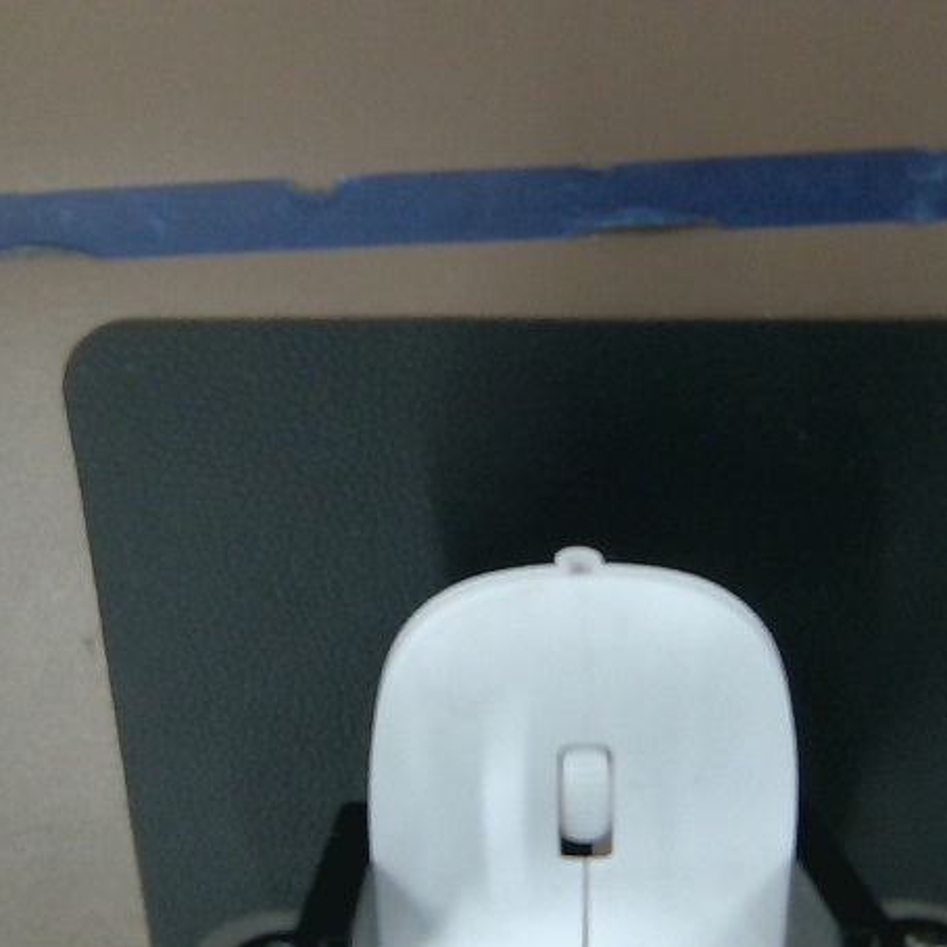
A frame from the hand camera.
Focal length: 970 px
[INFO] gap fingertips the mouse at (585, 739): 0.039 metres
